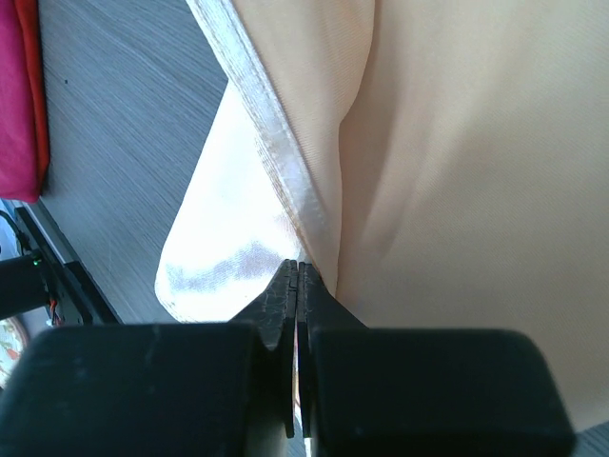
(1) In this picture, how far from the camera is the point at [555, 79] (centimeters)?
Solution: 8.5 cm
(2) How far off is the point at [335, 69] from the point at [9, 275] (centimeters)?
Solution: 43.6 cm
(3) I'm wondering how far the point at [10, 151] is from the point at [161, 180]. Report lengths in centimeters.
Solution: 22.0 cm
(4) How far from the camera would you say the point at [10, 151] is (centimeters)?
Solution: 33.5 cm
